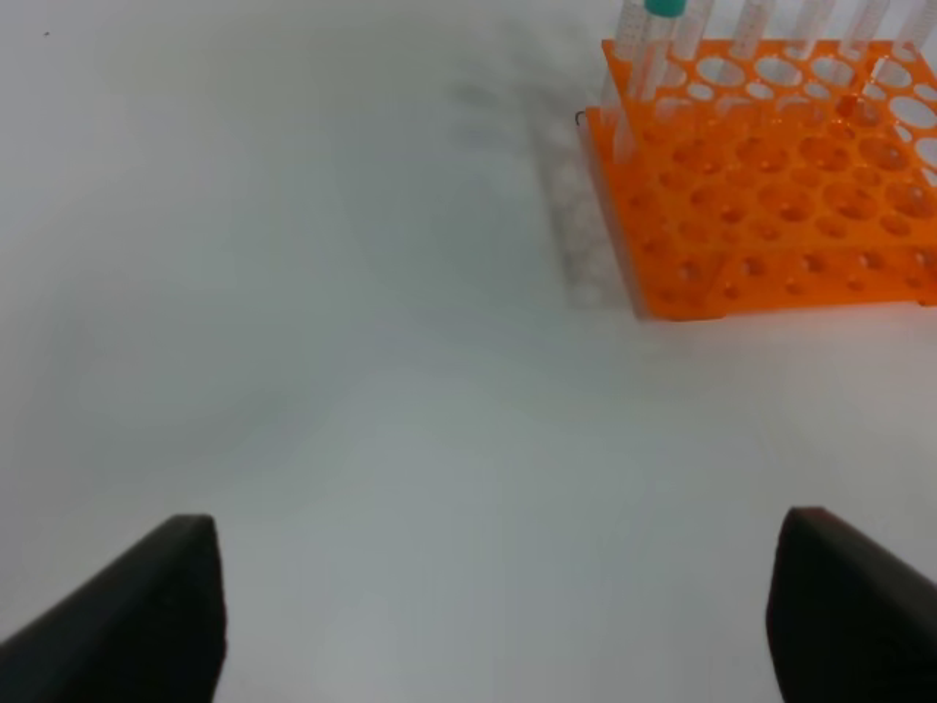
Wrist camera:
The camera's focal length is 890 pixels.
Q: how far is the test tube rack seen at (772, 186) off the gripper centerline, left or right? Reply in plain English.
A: Best guess: 0.144 m right.
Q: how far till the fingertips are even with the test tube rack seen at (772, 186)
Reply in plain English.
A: Close to 0.335 m.
